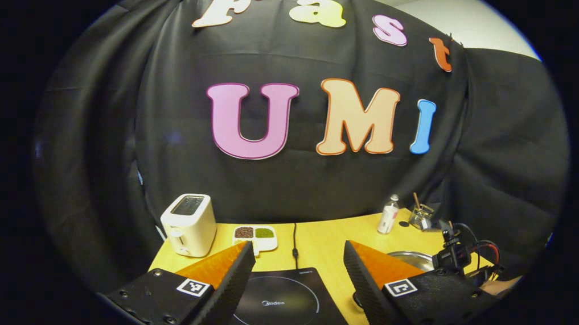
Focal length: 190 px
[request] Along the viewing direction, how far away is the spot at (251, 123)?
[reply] 56.8 cm
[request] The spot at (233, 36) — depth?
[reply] 45.6 cm
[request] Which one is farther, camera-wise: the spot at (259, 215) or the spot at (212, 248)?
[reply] the spot at (259, 215)
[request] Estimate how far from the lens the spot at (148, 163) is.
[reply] 55.1 cm
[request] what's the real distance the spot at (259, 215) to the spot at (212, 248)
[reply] 24.5 cm
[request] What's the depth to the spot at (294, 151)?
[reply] 61.4 cm
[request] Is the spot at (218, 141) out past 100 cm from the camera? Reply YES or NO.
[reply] NO
